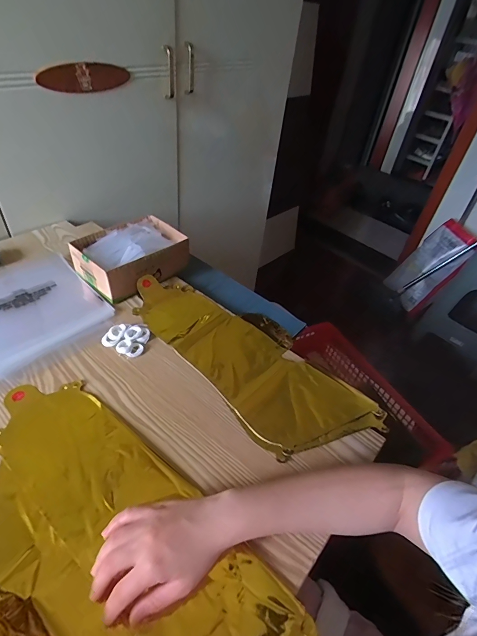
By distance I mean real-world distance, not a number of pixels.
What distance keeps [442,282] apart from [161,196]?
5.669 feet

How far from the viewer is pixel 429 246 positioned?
2.23 m

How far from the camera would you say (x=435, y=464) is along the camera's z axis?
80.6 cm

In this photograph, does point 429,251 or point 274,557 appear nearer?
point 274,557

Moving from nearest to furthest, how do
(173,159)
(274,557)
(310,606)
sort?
(274,557) < (310,606) < (173,159)

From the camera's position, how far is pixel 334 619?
0.48 meters

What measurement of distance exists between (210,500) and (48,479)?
19.8cm

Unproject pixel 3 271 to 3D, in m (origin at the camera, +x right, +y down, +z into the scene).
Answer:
(-0.446, -0.089, 0.668)

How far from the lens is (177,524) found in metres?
0.34

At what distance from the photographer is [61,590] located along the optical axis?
33.6cm

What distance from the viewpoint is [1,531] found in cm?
36.3

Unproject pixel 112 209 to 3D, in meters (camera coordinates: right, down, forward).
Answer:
(-0.331, -0.286, 0.925)

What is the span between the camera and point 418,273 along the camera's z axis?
2.27 m

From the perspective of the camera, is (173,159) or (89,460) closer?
(89,460)

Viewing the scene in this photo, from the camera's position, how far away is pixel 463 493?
32.8 cm

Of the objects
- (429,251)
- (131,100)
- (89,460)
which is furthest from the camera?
(429,251)

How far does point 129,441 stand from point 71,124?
0.69 meters

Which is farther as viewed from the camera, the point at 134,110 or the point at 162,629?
the point at 134,110

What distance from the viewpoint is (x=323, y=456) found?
18.36 inches

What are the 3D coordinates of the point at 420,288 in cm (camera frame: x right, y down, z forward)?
(113.3, -18.5, 219.1)

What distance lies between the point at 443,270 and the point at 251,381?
2045 millimetres

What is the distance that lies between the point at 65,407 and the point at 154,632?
0.28 metres

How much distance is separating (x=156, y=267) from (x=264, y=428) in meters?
0.36
